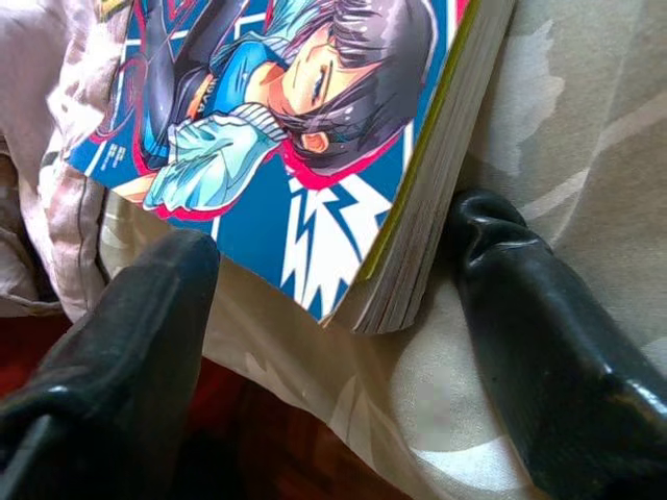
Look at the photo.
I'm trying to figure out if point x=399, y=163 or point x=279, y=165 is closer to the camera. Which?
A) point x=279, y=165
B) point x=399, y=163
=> B
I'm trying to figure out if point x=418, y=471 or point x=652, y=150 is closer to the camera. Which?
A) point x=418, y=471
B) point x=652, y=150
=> B
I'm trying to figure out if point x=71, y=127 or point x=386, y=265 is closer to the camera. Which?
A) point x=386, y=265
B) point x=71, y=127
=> A
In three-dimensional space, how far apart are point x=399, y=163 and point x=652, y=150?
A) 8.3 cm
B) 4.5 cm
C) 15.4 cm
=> B
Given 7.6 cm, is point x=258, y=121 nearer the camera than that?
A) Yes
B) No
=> B
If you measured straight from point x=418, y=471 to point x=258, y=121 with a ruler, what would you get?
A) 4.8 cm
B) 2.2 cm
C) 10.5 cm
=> C
